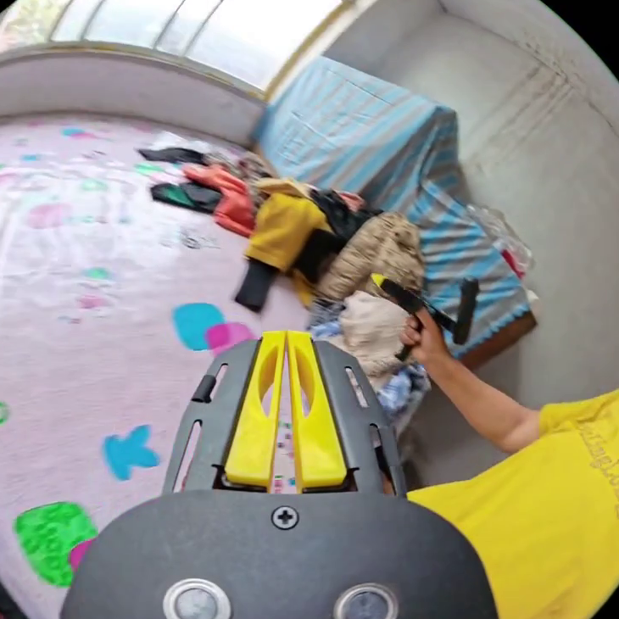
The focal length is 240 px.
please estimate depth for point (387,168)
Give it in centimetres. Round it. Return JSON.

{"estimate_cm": 96}

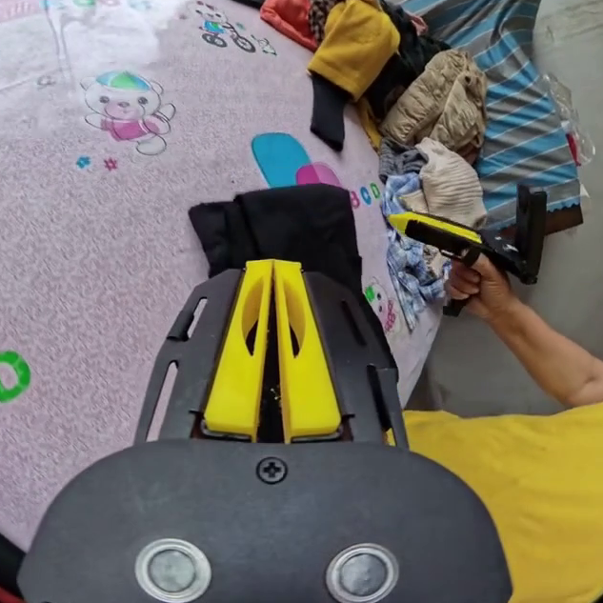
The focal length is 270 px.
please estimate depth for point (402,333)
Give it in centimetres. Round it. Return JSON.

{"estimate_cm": 49}

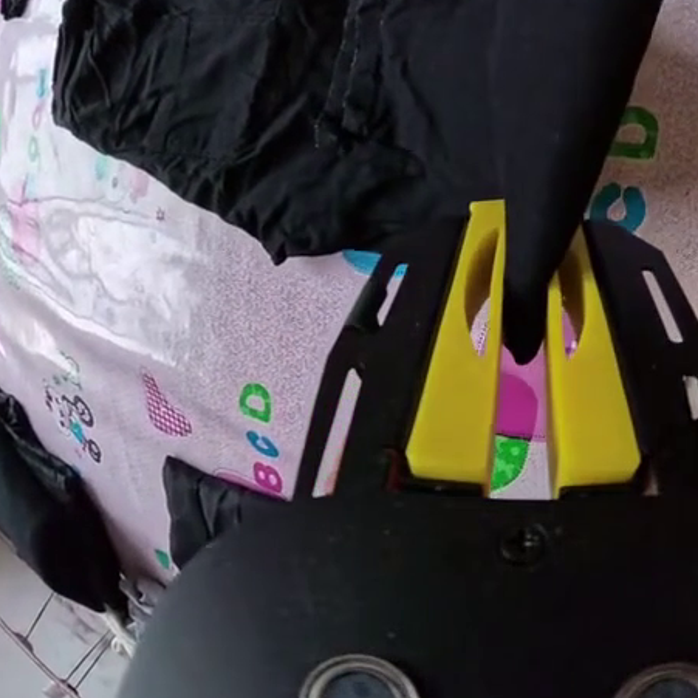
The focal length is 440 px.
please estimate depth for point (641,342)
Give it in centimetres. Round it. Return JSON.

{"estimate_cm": 7}

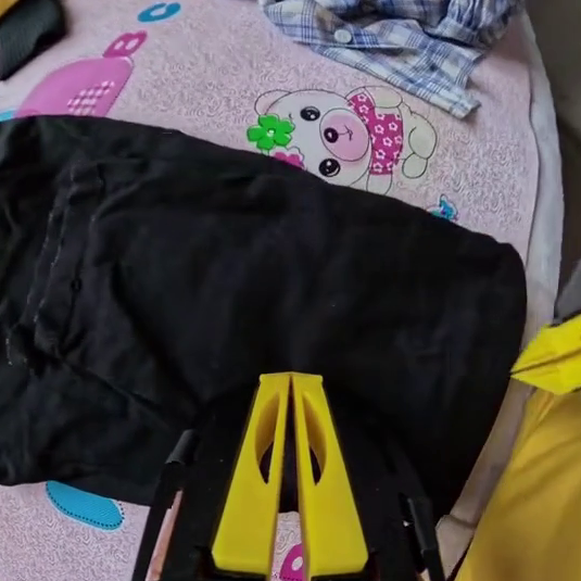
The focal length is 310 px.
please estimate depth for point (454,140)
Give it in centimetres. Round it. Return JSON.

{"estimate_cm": 20}

